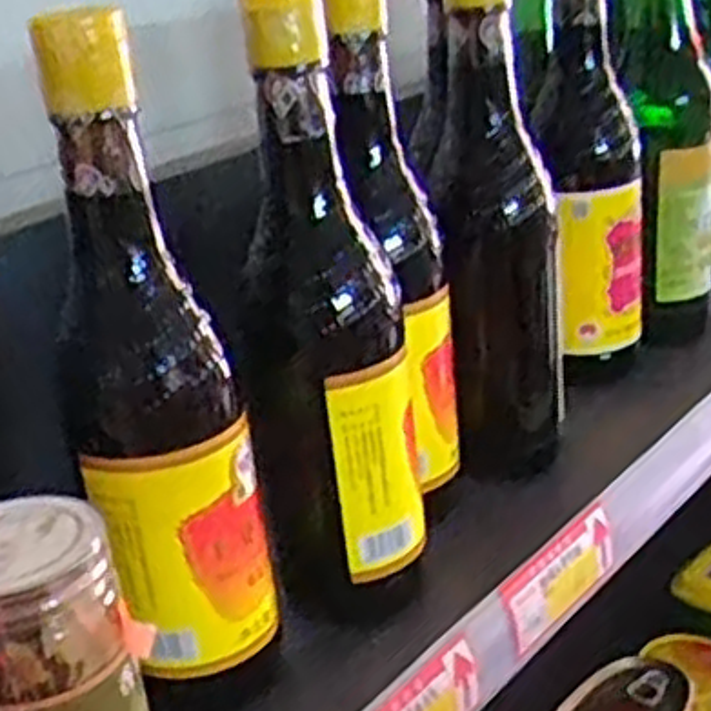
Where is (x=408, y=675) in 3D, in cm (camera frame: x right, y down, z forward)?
(2.0, 12.5, 43.7)

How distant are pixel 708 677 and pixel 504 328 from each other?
1.341 ft

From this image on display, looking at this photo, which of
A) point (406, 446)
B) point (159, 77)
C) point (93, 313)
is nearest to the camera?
point (93, 313)

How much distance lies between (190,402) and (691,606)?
0.58 m

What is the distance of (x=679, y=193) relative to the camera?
0.73 metres

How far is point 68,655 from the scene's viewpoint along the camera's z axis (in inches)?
13.67

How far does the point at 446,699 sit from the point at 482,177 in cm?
24.5

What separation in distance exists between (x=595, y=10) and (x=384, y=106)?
199 mm

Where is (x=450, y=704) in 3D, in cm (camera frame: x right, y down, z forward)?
(3.8, 14.0, 44.8)

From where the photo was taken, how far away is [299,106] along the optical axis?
0.43 metres

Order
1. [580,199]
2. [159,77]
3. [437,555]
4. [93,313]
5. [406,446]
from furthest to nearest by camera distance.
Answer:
[159,77]
[580,199]
[437,555]
[406,446]
[93,313]

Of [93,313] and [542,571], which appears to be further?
[542,571]

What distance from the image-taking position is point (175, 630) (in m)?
0.42

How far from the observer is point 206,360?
16.27 inches

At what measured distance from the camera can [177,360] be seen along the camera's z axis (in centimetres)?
40.9

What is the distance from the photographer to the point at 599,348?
0.69m

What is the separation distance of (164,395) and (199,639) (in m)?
0.09

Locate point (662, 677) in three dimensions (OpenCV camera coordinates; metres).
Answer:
(0.209, 0.218, 0.756)

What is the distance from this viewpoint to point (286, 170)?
1.446ft

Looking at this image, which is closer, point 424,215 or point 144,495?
point 144,495

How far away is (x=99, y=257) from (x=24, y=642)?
0.431 feet

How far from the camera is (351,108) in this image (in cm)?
49.9

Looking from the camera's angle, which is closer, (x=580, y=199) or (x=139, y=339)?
(x=139, y=339)
